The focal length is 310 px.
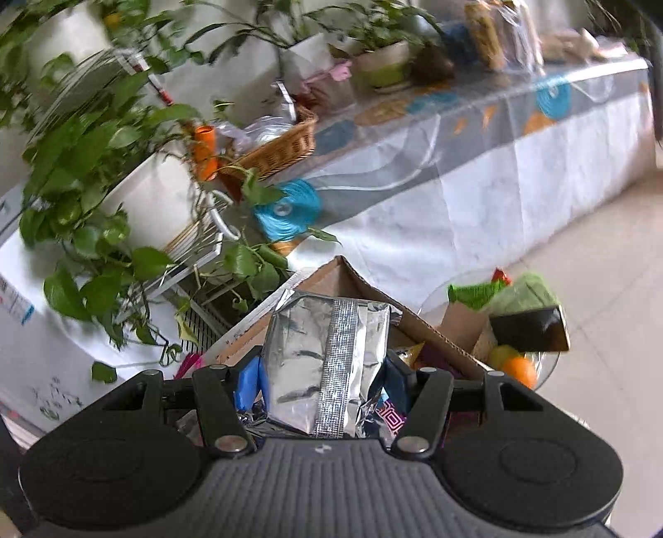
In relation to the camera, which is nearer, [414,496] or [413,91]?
[414,496]

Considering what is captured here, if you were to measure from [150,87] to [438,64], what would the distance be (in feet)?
1.814

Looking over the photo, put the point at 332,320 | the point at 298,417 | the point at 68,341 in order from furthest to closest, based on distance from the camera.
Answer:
the point at 68,341 → the point at 332,320 → the point at 298,417

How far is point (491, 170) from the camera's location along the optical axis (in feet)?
1.566

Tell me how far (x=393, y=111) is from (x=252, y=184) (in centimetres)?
29.7

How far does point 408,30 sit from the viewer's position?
1.523 feet

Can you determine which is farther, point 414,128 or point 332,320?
point 414,128

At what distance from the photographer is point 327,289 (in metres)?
0.359

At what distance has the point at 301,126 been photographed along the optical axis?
1.467 feet

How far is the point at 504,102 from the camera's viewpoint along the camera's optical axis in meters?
0.395

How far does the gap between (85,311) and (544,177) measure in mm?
834

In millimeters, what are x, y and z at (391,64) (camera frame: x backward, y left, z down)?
(-524, -146, -465)

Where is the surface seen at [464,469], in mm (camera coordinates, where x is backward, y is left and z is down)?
(-45, -26, 35)

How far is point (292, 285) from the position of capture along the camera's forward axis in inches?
19.93

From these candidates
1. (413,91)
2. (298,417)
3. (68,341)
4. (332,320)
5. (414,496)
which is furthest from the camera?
(413,91)

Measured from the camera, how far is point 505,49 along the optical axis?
398 mm

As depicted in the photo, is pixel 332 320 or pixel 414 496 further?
pixel 332 320

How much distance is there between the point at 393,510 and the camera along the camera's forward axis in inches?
1.53

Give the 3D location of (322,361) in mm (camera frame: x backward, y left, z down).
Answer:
(-119, 0, 31)

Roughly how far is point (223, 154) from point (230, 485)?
53.2cm

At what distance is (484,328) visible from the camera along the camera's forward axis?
0.465 meters

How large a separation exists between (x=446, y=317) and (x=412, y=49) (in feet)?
1.843

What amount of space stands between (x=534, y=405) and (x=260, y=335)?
1.012 feet
